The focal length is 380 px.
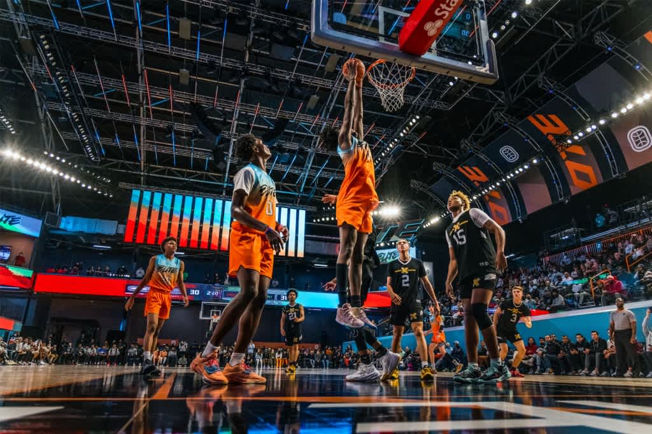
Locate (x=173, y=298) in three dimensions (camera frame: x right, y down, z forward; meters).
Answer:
(-7.93, 4.26, 19.78)

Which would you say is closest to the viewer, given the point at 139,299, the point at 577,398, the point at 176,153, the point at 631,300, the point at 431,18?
the point at 577,398

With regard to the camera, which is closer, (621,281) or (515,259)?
(621,281)

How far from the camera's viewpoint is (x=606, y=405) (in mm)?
2055

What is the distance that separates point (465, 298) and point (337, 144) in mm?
2023

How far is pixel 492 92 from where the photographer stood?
41.8ft

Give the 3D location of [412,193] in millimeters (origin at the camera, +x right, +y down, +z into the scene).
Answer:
(4814, -1332, 21219)

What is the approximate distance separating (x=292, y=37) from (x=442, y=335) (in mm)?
9331

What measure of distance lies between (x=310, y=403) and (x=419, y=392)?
3.56 feet

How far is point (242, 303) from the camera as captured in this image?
112 inches

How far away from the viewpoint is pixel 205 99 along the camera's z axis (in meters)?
14.0

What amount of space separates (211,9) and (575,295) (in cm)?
1351

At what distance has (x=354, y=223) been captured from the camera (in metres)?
3.46

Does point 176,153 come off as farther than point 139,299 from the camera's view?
No

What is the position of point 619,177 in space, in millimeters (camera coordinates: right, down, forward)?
(9044, -1225, 11703)

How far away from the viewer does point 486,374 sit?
146 inches

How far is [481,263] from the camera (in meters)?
3.78

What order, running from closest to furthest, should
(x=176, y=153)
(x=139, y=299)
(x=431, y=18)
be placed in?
(x=431, y=18) < (x=176, y=153) < (x=139, y=299)

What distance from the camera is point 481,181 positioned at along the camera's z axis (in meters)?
16.0

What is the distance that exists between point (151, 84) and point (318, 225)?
527 inches

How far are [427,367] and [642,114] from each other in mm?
10954

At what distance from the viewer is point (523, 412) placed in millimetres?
1612

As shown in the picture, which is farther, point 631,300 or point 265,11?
point 265,11
